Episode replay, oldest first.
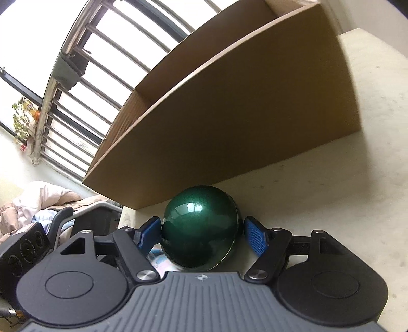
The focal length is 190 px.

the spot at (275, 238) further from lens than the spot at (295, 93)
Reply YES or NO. NO.
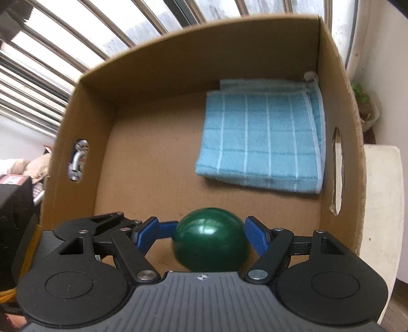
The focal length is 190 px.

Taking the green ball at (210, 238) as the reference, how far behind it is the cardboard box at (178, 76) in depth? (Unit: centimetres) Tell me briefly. Approximately 12 cm.
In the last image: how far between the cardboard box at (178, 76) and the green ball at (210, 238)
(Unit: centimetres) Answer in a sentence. It comes to 23 cm.
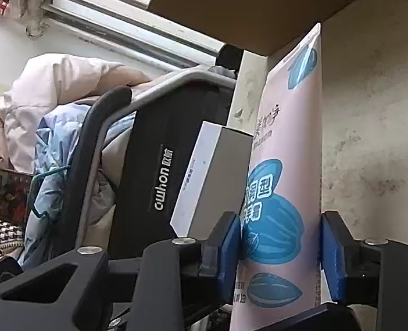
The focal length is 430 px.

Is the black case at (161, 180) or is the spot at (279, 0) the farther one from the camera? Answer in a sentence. It's the black case at (161, 180).
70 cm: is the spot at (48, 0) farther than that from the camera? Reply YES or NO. YES.
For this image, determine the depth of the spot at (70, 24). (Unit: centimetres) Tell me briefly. 150 cm from the camera.
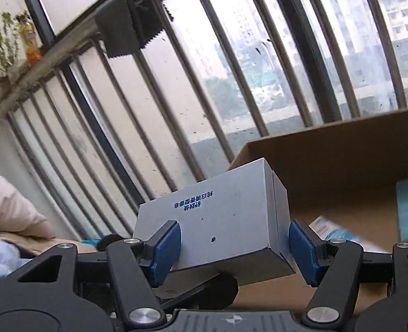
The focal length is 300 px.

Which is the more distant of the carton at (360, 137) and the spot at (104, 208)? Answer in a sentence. I think the spot at (104, 208).
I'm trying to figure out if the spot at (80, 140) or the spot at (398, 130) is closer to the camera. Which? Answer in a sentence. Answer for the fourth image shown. The closer one is the spot at (398, 130).
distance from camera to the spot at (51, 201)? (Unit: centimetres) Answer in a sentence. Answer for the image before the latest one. That's 52 cm.
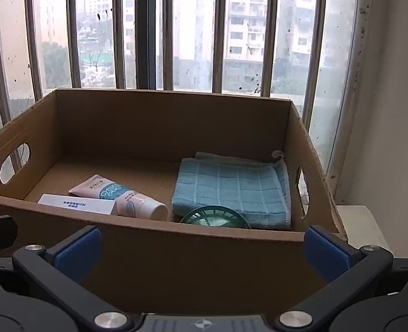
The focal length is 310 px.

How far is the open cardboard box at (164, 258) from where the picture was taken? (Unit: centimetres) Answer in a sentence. Its depth is about 21 cm.
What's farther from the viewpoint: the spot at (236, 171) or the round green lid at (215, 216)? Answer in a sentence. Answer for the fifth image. That would be the spot at (236, 171).
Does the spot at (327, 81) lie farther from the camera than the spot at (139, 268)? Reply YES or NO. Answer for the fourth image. YES.
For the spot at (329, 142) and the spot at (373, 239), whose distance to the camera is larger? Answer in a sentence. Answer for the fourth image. The spot at (329, 142) is farther.
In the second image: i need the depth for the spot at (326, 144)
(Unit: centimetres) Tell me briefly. 17 cm or so.
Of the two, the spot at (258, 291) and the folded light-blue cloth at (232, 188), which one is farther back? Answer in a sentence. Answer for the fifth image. That's the folded light-blue cloth at (232, 188).
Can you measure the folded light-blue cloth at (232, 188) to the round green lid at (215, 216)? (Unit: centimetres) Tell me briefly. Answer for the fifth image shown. About 9 cm, straight-line.
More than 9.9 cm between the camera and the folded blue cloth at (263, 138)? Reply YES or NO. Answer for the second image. YES.
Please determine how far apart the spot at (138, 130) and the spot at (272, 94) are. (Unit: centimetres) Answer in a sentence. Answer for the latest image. They're about 43 cm apart.
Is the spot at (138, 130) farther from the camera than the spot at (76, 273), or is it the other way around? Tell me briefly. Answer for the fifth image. Looks like the spot at (138, 130).
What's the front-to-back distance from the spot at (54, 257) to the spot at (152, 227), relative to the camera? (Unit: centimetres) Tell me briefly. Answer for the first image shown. Around 6 cm deeper.
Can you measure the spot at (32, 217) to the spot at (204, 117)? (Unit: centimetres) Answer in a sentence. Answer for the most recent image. It's about 30 cm.
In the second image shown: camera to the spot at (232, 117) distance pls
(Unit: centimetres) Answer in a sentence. I'd estimate 24 cm.
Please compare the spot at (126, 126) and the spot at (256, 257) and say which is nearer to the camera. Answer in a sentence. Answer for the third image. The spot at (256, 257) sits closer.
